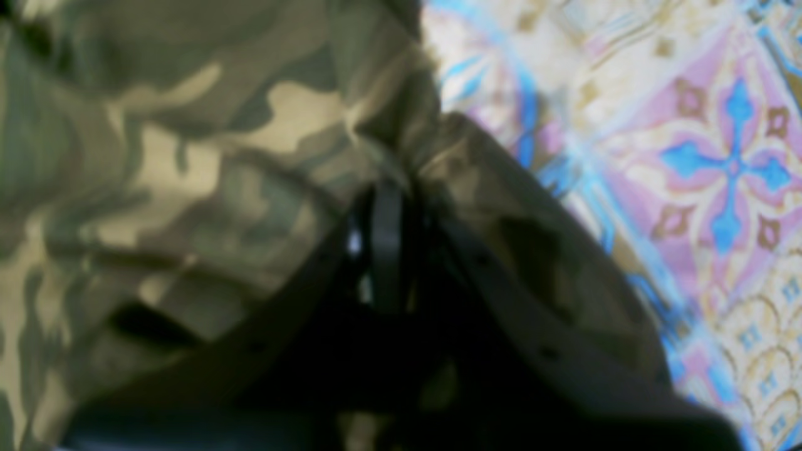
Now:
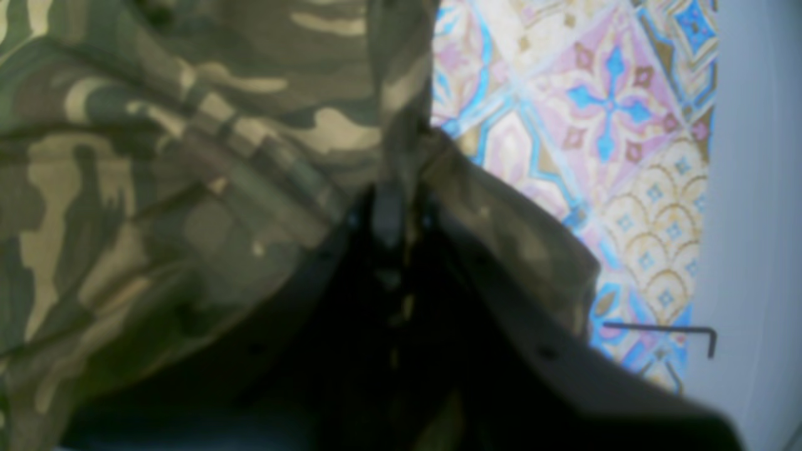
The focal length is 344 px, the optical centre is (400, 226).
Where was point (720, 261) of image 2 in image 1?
out of view
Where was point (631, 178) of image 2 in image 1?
[763, 273]
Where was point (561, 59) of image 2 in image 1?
[650, 107]
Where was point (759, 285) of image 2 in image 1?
out of view
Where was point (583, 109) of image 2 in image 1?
[689, 177]
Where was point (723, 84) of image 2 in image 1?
out of view
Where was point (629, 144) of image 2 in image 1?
[762, 222]
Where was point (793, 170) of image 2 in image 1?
out of view
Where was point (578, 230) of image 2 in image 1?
[675, 353]
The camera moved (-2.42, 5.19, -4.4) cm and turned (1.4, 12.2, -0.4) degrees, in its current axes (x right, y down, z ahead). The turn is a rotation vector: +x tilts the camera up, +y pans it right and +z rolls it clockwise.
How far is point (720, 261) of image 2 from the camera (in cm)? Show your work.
Match in image 1: out of view, so can't triangulate
Estimated depth ≈ 23.2 cm
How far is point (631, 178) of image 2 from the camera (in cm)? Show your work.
Match in image 1: (763, 273)
Lens distortion: small
With the camera's turn undone = (763, 273) rotated by (-1.4, -12.2, 0.4) degrees = (636, 275)
Parallax in y = 275 - 178 = 97 px
Pixels from centre = 275 - 226 = 49 px
Depth = (focal length · move down - pixels from centre · move ahead) / parallax = (344 · 5.19 - 49 · (-4.4)) / 97 = (1785.36 - (-215.6)) / 97 = 2000.96 / 97 = 20.6 cm
